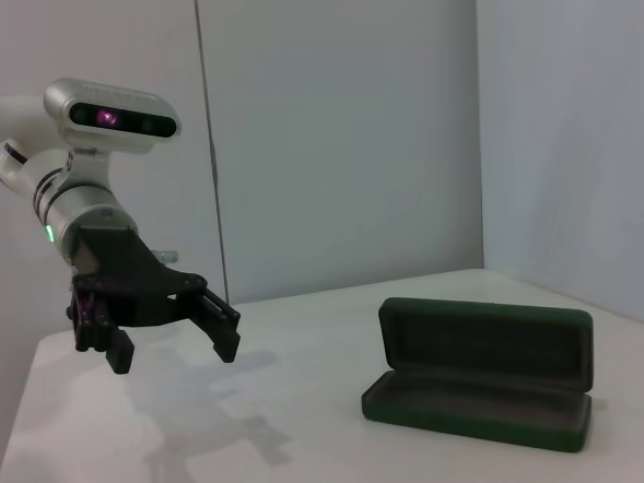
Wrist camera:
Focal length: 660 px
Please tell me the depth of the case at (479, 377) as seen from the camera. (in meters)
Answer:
Roughly 0.528 meters.
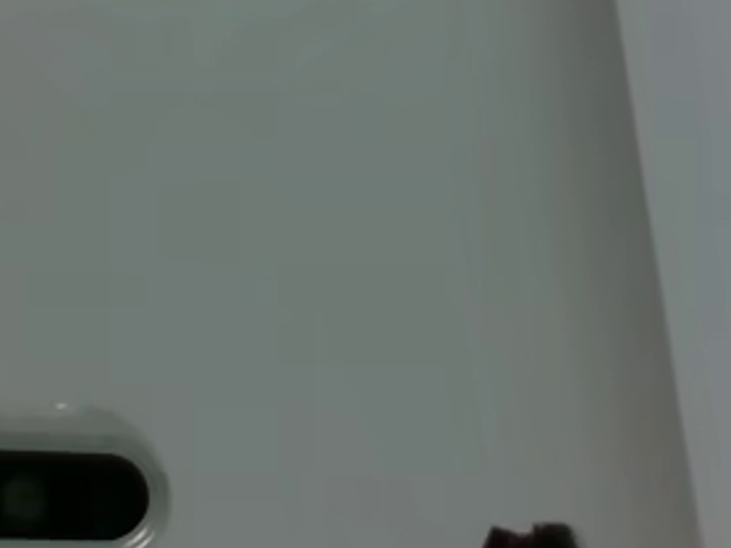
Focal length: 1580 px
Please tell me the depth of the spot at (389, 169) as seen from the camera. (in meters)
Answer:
Roughly 0.800 meters.
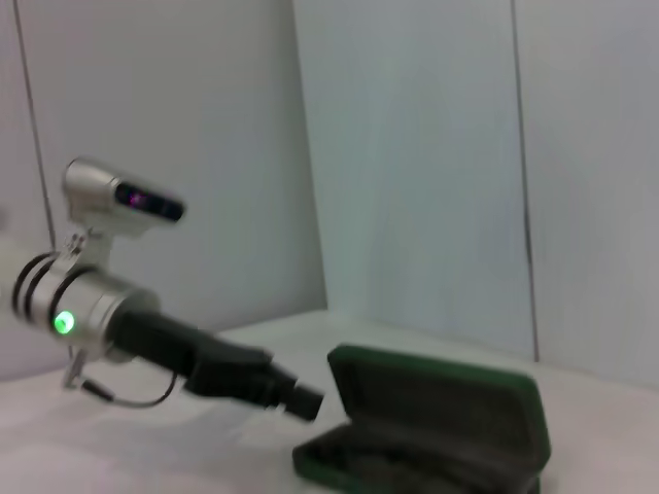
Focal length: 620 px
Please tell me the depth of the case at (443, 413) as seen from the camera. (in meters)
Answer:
Roughly 0.407 meters.
